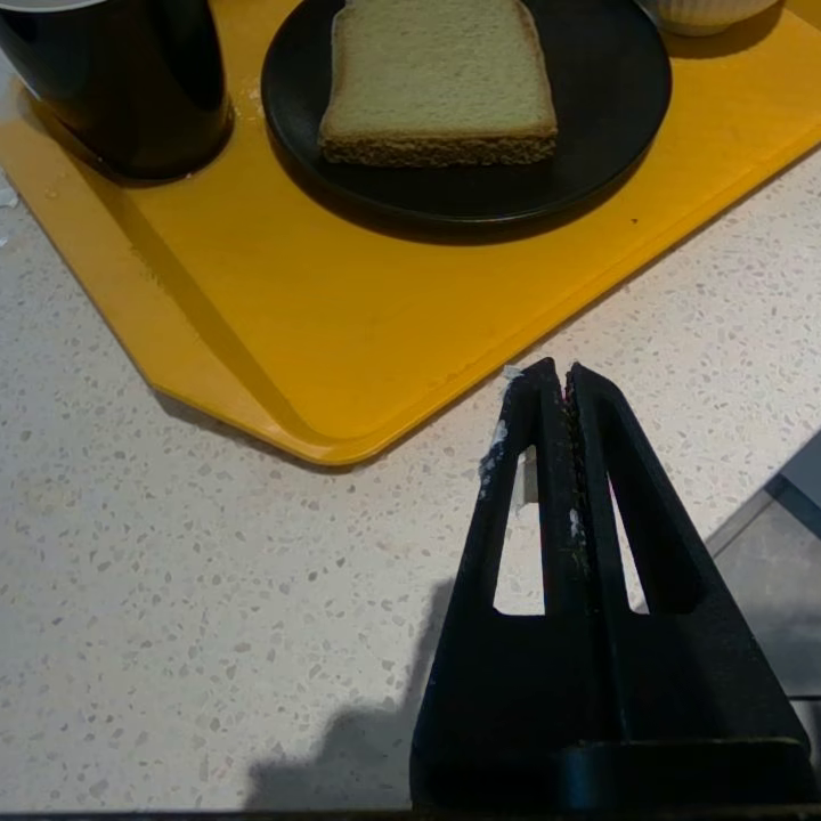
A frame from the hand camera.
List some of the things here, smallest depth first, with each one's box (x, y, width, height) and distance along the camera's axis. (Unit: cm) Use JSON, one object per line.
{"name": "bread slice", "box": [319, 0, 237, 166], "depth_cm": 35.3}
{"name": "black plate", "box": [261, 0, 411, 225], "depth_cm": 37.5}

